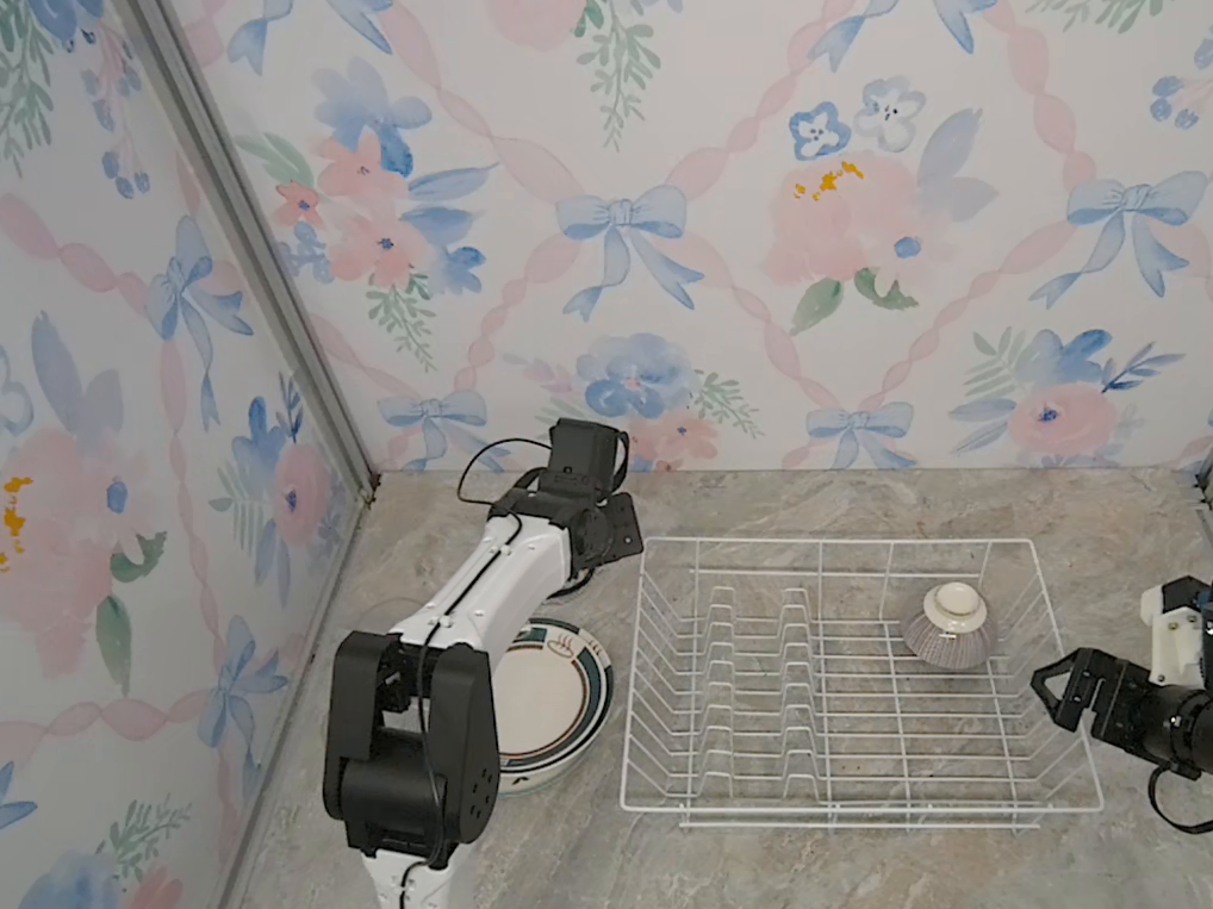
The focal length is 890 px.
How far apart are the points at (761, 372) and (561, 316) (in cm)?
25.6
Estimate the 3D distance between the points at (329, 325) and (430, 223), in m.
0.205
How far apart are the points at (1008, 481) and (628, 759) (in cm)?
67.8
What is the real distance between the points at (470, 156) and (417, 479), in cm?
46.4
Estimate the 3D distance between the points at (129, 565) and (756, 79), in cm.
73.3
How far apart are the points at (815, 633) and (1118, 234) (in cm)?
55.9
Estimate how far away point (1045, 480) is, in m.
1.227
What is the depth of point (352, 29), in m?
0.826
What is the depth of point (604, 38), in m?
0.840
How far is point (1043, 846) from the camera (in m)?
0.906
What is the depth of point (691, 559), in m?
1.143
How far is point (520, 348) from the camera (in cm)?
110.4
